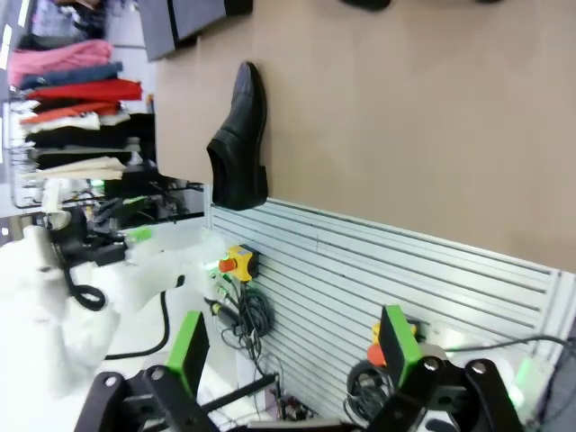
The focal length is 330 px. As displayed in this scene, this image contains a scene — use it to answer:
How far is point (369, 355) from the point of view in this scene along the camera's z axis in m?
0.52

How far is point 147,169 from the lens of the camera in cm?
292.4

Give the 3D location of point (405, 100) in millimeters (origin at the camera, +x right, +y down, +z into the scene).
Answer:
(146, -152, 369)

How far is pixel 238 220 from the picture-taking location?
951 millimetres

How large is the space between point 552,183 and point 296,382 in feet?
2.75

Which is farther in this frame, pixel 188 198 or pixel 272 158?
pixel 188 198

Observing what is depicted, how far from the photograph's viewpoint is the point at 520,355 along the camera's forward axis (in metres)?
0.40

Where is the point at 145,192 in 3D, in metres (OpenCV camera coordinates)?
(-1.333, -0.287, 2.848)

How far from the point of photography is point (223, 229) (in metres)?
1.02

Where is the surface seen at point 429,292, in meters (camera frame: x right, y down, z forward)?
(0.248, 0.122, 0.526)

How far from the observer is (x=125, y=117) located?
1824mm

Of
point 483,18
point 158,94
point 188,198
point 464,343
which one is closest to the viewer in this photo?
point 483,18

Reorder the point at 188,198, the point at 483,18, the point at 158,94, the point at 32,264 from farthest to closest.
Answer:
1. the point at 188,198
2. the point at 158,94
3. the point at 32,264
4. the point at 483,18

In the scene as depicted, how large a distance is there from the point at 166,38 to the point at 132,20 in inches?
164.89

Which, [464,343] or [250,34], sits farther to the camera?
[250,34]

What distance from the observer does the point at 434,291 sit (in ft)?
1.70

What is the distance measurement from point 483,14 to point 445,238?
271 millimetres

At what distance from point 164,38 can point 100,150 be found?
131.9cm

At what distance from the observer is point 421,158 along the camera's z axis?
0.37 metres

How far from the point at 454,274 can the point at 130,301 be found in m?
0.74

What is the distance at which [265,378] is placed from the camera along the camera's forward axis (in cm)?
70.2

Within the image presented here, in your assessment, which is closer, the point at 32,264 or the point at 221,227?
the point at 32,264

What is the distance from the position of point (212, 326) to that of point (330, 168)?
0.90 m
